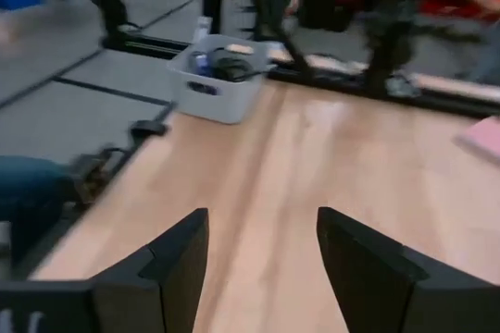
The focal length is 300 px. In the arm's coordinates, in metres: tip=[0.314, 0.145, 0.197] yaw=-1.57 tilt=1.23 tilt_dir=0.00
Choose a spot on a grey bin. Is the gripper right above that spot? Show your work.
Grey bin: at (217, 82)
Going straight down, the gripper lands: below the image
Offset right in the image ≈ -0.033 m
Offset up in the image ≈ 0.367 m
Image right, in the arm's axes = (cos(yaw), sin(yaw)) = (cos(-1.57), sin(-1.57)) = (0.001, -1.000)
Image up, in the arm's axes = (-sin(yaw), cos(yaw)) = (1.000, 0.001)
Move = offset right · image right + offset up · image up = -0.033 · (0.001, -1.000) + 0.367 · (1.000, 0.001) = (0.367, 0.033) m
Target = tip + move = (0.314, 0.145) + (0.367, 0.033) = (0.681, 0.178) m
Distance to move = √(0.367² + 0.033²) = 0.368 m
Lined up (within 0.02 m)? 0.368 ≥ 0.02, so no
